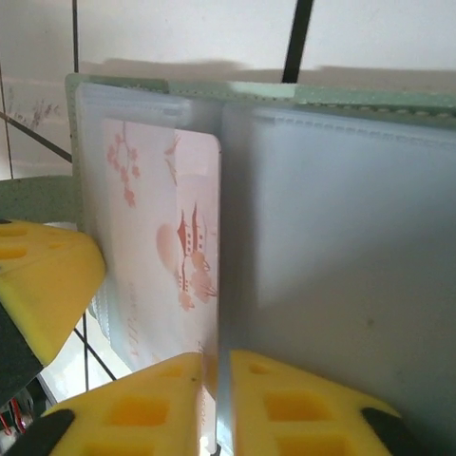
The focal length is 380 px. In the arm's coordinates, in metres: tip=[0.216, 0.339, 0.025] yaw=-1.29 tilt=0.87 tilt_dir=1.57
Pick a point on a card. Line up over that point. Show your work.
Card: at (161, 237)
Going straight down, the gripper lands at: (216, 370)
Error right in the picture ~ -0.020 m
Error up in the picture ~ 0.031 m
Picture right, in the arm's axes = (cos(yaw), sin(yaw)) = (cos(-1.29), sin(-1.29)) = (0.277, -0.961)
Picture up, in the arm's axes = (-sin(yaw), cos(yaw)) = (0.961, 0.277)
Move = error right * picture right + error up * picture up = -0.020 * (0.277, -0.961) + 0.031 * (0.961, 0.277) = (0.024, 0.028) m
Target = tip + move = (0.216, 0.339) + (0.024, 0.028) = (0.240, 0.367) m
Length of the move = sqrt(0.024**2 + 0.028**2) = 0.037 m
Lined up before the move (within 0.02 m)? 0.037 >= 0.02, so no
